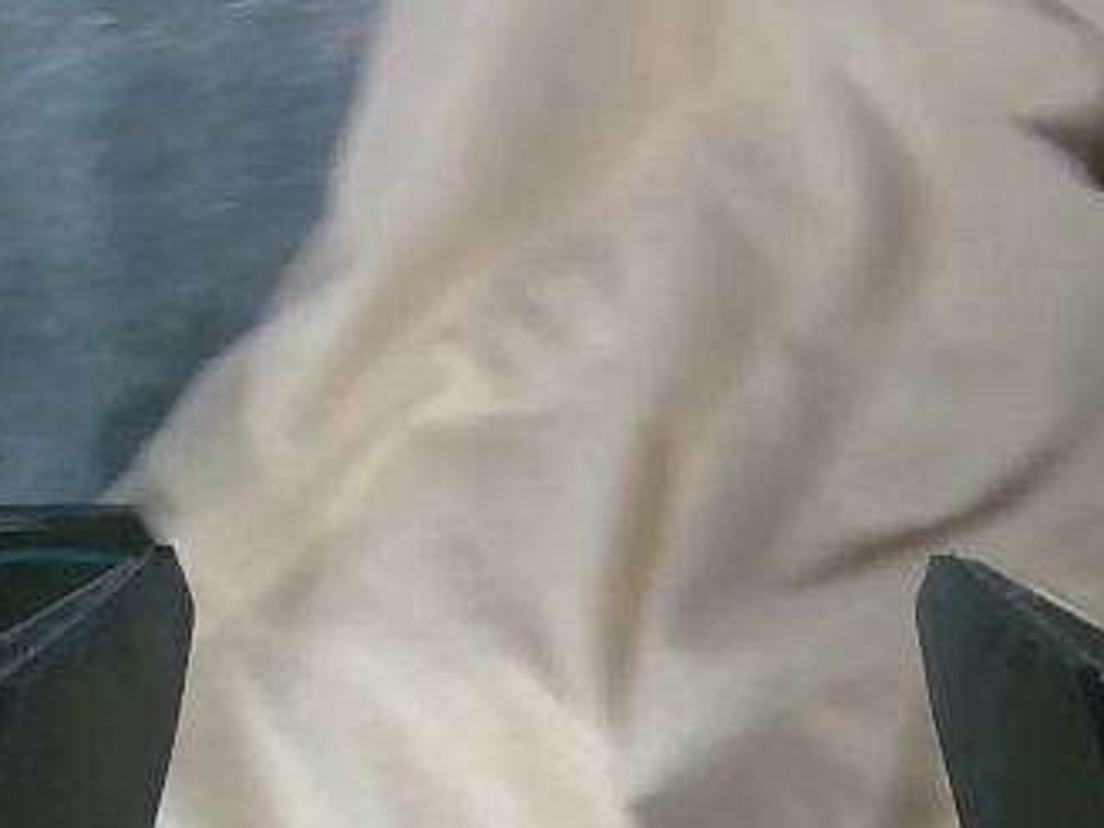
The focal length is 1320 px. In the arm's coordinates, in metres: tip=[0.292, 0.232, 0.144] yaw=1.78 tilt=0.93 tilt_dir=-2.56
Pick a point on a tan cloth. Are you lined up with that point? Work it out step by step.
Tan cloth: at (863, 183)
Going straight down, the gripper lands at: (769, 519)
Error right in the picture: about 0.014 m
Error up in the picture: about 0.056 m
Picture right, in the arm's axes = (cos(yaw), sin(yaw)) = (cos(1.78), sin(1.78)) = (-0.208, 0.978)
Picture up, in the arm's axes = (-sin(yaw), cos(yaw)) = (-0.978, -0.208)
Move = error right * picture right + error up * picture up = 0.014 * (-0.208, 0.978) + 0.056 * (-0.978, -0.208) = (-0.058, 0.002) m
Target = tip + move = (0.292, 0.232) + (-0.058, 0.002) = (0.234, 0.234) m
Length of the move = sqrt((-0.058)^2 + 0.002^2) = 0.058 m
Lined up (within 0.02 m)? 0.058 >= 0.02, so no
